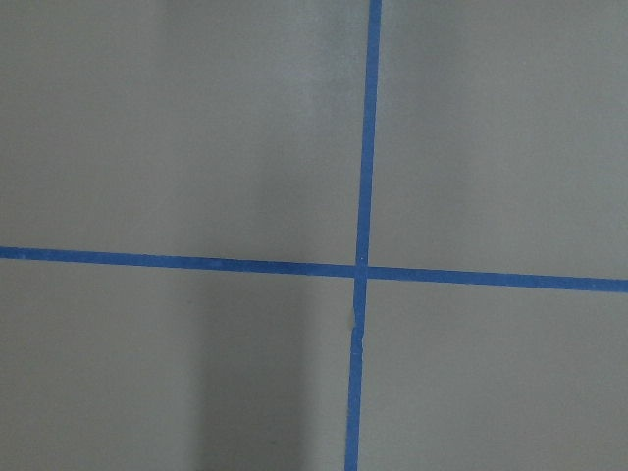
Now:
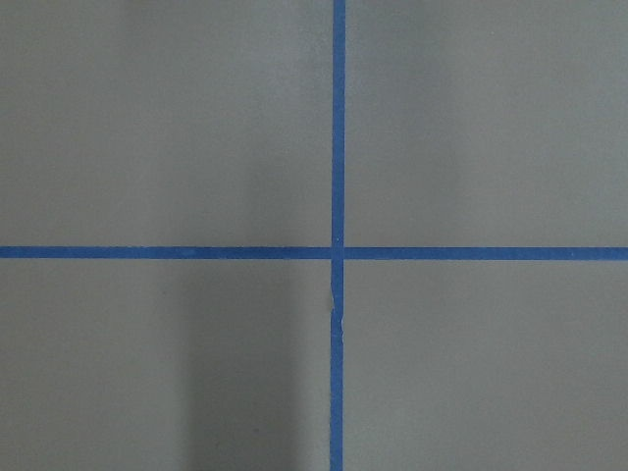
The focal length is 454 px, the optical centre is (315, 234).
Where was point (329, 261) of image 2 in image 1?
[352, 279]
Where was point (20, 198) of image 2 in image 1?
[53, 202]
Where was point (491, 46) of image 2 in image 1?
[521, 76]
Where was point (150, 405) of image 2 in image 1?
[170, 412]
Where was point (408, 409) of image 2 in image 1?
[424, 430]
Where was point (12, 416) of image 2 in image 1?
[33, 415]
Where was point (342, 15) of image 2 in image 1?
[377, 39]
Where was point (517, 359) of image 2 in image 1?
[534, 386]
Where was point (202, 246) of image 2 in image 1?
[228, 258]
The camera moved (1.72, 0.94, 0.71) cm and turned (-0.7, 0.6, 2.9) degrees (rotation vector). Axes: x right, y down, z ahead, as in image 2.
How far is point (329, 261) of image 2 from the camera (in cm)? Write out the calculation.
Match in image 1: (352, 279)
Lens distortion: small
Corrected for the turn = (352, 279) rotated by (0.7, -0.6, -2.9) degrees = (349, 272)
Disparity in x = 349 − 329 = 20 px
Pixels from centre = 349 − 315 = 34 px
Depth = (focal length × move right − pixels from centre × move ahead) / disparity = (454 × 1.72 − 34 × 0.71) / 20 = (780.88 − 24.14) / 20 = 756.74 / 20 = 37.8 cm
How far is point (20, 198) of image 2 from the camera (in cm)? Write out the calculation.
Match in image 1: (53, 202)
Lens distortion: small
Corrected for the turn = (53, 202) rotated by (0.7, -0.6, -2.9) degrees = (45, 210)
Disparity in x = 45 − 20 = 25 px
Pixels from centre = 45 − 315 = -270 px
Depth = (focal length × move right − pixels from centre × move ahead) / disparity = (454 × 1.72 − (-270) × 0.71) / 25 = (780.88 − (-191.7)) / 25 = 972.58 / 25 = 38.9 cm
